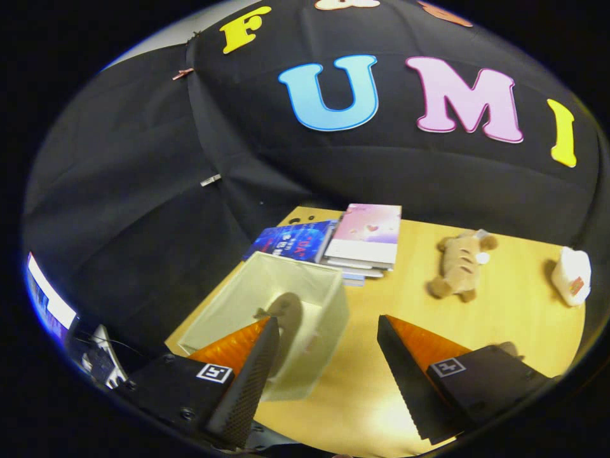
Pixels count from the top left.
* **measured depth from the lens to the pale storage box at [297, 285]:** 0.415 m
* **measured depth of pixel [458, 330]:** 0.290 m
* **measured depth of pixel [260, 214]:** 1.054 m
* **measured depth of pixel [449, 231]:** 0.536 m
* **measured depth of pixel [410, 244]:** 0.542 m
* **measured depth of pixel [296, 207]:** 0.915 m
